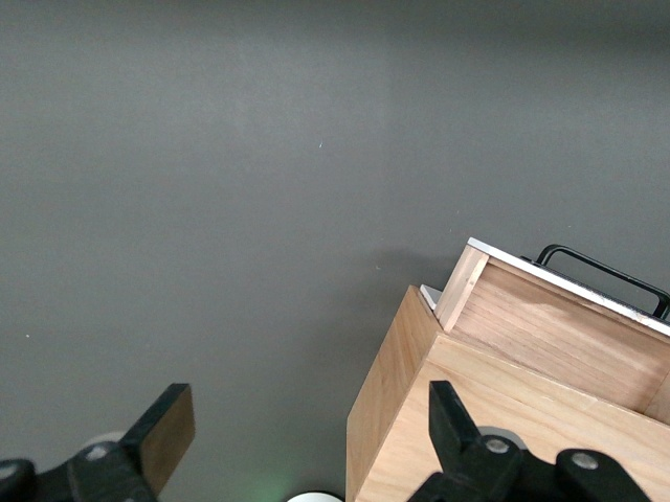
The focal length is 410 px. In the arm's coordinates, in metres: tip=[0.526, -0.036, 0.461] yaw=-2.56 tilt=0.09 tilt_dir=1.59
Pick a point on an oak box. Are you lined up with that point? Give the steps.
Oak box: at (419, 417)
Spot straight below the gripper: (345, 247)
Error right in the image ≈ 0.085 m
Error up in the image ≈ -0.164 m
Image right, in the arm's axes = (cos(yaw), sin(yaw)) = (cos(-2.56), sin(-2.56)) = (-0.836, -0.549)
Image up, in the arm's axes = (-sin(yaw), cos(yaw)) = (0.549, -0.836)
Move = error right × image right + error up × image up = 0.085 × (-0.836, -0.549) + (-0.164) × (0.549, -0.836) = (-0.161, 0.090) m
Target = tip + move = (0.526, -0.036) + (-0.161, 0.090) = (0.365, 0.054) m
Length of the move = √((-0.161)² + 0.090²) = 0.184 m
Lined up (within 0.02 m)? 0.184 ≥ 0.02, so no
